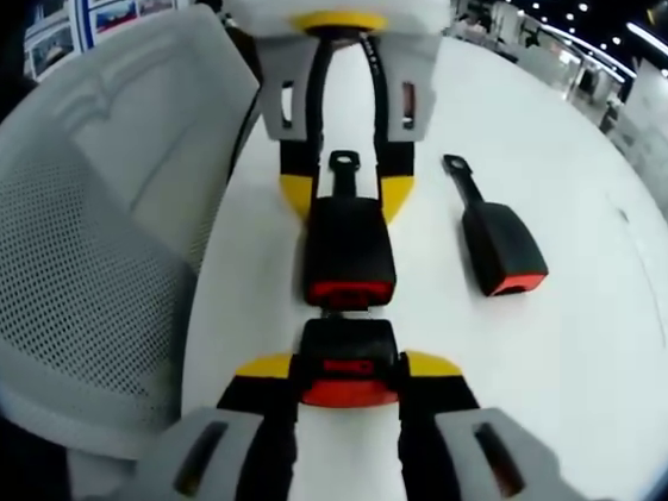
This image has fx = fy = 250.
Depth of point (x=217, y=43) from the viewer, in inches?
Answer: ~8.3 in
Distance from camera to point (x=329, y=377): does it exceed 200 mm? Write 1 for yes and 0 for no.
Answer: 0
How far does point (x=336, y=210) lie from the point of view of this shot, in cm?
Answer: ~15.8 cm
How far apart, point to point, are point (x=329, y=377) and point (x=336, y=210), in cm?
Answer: ~9.9 cm
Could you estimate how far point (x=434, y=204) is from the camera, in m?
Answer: ~0.198 m
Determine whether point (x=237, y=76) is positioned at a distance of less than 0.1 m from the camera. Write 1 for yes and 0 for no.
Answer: 0
